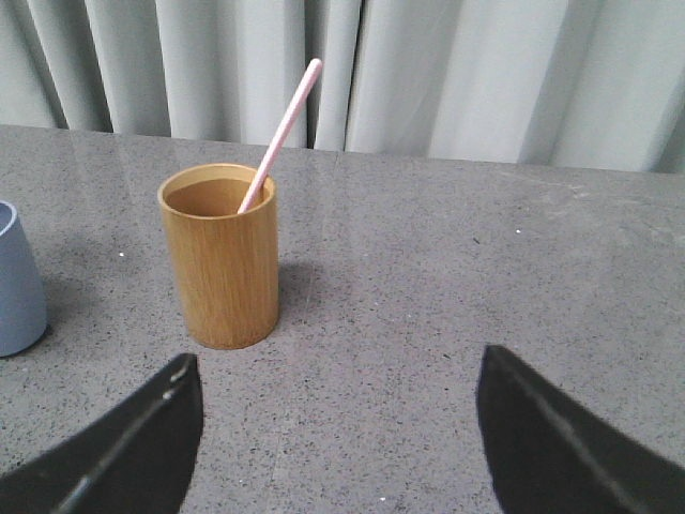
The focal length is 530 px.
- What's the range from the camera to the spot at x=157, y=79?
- From the viewpoint of this photo, the spot at x=157, y=79 is 28.6 inches away.
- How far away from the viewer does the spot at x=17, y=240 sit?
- In camera coordinates, the spot at x=17, y=240 has a depth of 14.5 inches.
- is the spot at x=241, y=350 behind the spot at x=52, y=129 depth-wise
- No
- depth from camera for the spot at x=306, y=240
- The estimated depth of the spot at x=306, y=240 from the camera is 21.9 inches.
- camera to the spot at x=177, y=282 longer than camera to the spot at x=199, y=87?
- No
